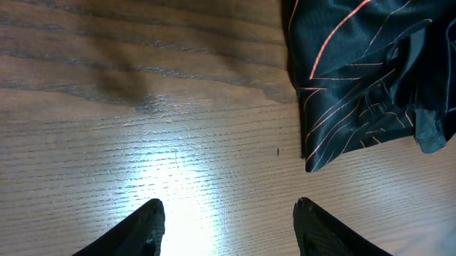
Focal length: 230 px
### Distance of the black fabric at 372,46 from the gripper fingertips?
I estimate 149 millimetres.

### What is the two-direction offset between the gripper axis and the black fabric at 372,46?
Move 99 millimetres to the right and 53 millimetres up.

